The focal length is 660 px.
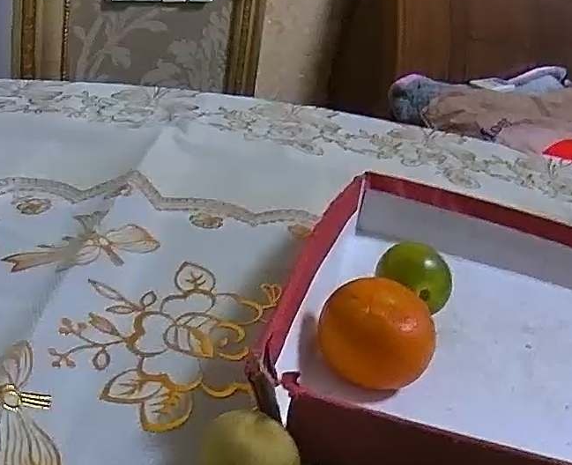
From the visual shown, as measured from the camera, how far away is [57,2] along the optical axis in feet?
2.58

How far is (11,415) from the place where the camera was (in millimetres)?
190

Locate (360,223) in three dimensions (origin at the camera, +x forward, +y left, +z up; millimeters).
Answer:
(357, -40, 6)

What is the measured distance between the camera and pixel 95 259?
0.29m

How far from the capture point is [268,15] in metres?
1.10

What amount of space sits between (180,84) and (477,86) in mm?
670

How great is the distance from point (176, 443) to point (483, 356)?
0.14 m

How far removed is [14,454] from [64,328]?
6.7 cm

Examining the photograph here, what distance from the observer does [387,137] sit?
55.6 cm

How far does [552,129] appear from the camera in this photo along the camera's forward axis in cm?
111.8

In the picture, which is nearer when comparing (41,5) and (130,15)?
(41,5)

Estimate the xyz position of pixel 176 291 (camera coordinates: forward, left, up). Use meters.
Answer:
(0.281, 0.047, -0.025)

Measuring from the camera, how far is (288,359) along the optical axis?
8.78 inches

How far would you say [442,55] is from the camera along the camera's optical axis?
126.4 cm

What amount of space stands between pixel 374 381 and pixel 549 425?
0.08 metres

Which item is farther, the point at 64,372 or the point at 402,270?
the point at 402,270

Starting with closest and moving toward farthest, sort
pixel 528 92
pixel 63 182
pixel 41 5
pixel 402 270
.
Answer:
1. pixel 402 270
2. pixel 63 182
3. pixel 41 5
4. pixel 528 92

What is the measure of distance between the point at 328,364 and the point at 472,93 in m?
1.05

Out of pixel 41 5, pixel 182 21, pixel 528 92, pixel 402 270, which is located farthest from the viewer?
pixel 528 92

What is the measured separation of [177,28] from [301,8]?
0.29 meters

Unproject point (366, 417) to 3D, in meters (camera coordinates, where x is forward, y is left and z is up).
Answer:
(0.178, -0.023, -0.051)

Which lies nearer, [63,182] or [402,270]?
[402,270]

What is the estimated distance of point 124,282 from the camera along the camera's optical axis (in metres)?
0.28
